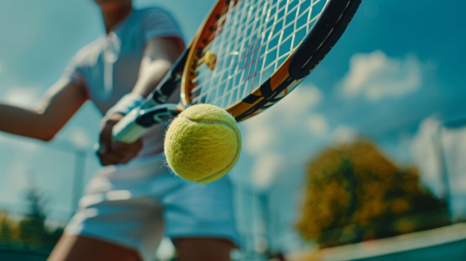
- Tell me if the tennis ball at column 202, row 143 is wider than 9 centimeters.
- no
